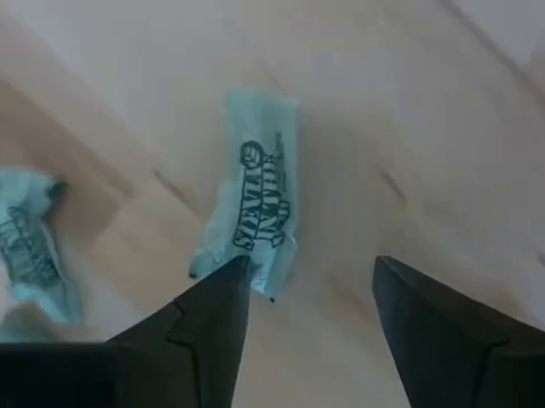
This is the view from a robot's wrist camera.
Tell me the distance between the camera and the spot at pixel 136,189.
Answer:
Around 11.5 centimeters.
Guess how far the spot at pixel 70,170 is from the lens.
Answer:
Around 11.7 centimeters.
From this vantage point, how far off is the spot at pixel 148,308?
Answer:
Around 12.1 centimeters.
